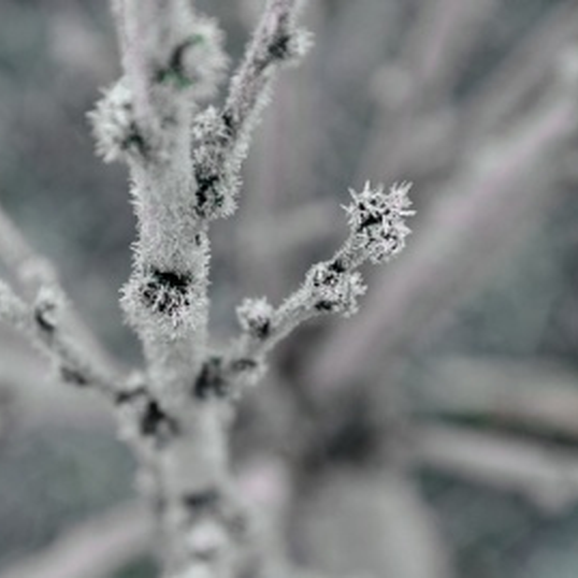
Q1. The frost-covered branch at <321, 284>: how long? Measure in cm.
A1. 2.8

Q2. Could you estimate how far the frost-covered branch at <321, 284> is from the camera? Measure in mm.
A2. 145

